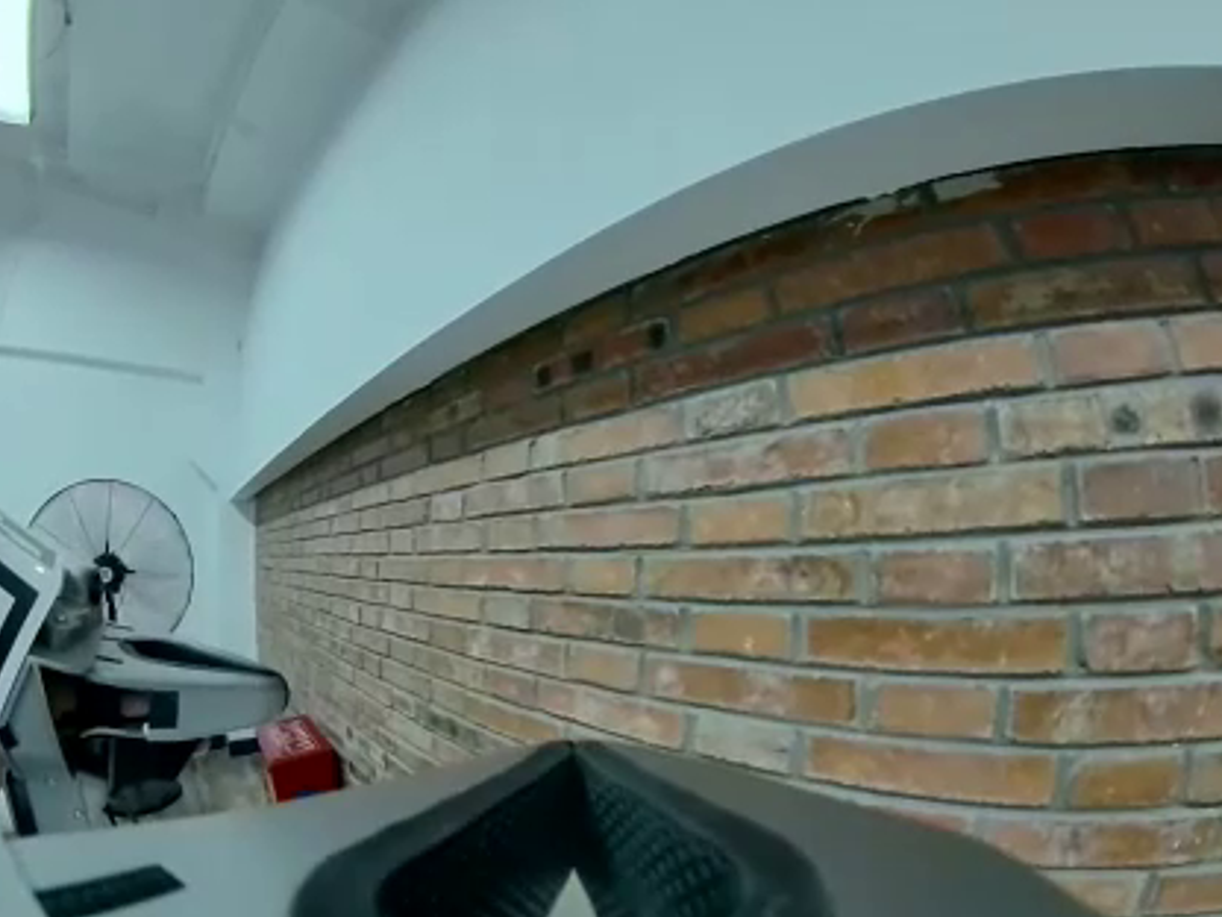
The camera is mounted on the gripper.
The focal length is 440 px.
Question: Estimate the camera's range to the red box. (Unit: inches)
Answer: 40.4 inches

